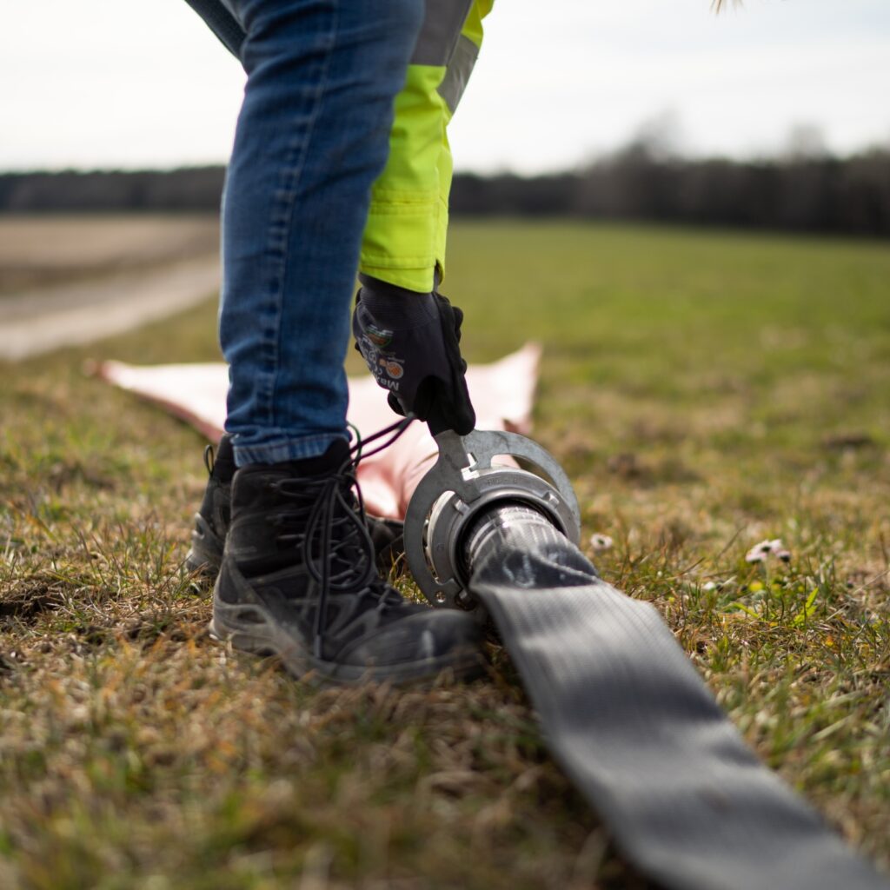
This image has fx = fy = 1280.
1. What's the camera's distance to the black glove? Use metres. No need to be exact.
Its depth is about 1.4 meters.
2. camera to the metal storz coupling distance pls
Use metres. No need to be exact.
Close to 1.4 meters.
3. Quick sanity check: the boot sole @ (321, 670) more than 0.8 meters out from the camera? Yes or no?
Yes
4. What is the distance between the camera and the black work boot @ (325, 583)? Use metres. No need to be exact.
Estimated at 1.2 meters.
